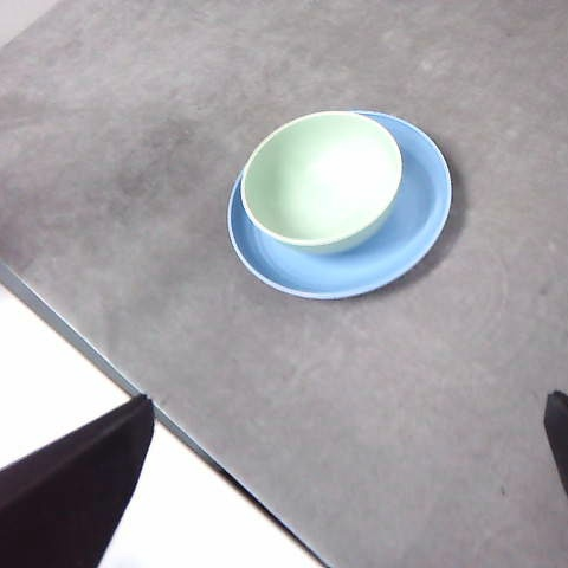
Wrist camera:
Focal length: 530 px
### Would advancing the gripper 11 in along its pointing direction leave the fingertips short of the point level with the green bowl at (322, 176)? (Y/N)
Y.

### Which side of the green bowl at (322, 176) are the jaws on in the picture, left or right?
right

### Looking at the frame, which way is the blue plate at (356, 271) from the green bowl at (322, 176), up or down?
down

